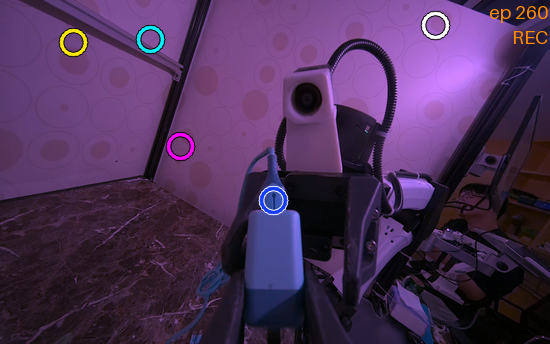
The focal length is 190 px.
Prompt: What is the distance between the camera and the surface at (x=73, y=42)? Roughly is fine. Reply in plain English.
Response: Estimated at 0.45 metres.

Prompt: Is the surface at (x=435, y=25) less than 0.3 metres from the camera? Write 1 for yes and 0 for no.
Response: 0

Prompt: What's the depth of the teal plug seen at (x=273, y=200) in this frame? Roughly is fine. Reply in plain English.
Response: 0.11 metres.

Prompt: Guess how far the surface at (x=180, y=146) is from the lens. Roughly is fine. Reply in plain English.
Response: Roughly 0.81 metres.

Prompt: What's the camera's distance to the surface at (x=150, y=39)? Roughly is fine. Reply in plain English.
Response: Its depth is about 0.60 metres.

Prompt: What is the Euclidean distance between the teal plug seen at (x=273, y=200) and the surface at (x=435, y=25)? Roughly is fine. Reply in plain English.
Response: They're about 0.83 metres apart.

